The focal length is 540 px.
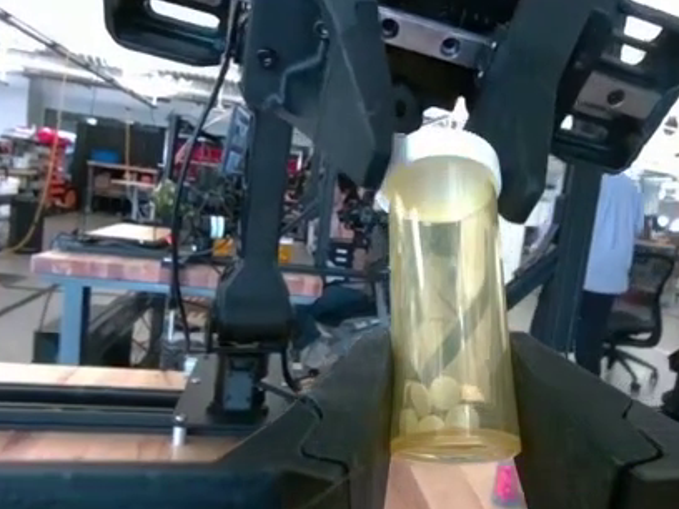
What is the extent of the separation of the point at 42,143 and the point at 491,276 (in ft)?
17.780

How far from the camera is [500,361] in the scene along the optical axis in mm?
91

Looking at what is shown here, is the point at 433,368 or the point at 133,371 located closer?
the point at 433,368

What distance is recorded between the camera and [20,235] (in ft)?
16.055

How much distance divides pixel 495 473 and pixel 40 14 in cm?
527.8

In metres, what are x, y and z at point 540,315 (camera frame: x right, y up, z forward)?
(0.243, -0.073, 0.625)

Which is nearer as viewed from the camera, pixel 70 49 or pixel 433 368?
pixel 433 368

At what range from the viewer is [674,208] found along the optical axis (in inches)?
167.46

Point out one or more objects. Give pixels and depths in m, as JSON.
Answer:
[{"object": "yellow bottle", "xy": [445, 320], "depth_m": 0.094}]

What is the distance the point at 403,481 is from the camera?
51.7cm

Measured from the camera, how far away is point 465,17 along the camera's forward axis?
159 millimetres

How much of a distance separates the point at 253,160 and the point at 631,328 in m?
3.663

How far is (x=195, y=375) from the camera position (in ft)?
2.213

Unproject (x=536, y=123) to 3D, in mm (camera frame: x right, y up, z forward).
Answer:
(52, 34, 136)

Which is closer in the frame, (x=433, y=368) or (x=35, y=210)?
(x=433, y=368)

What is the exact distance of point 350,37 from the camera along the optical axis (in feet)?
0.443

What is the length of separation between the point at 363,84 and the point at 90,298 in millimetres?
1646

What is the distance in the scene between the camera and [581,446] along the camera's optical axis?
0.211ft
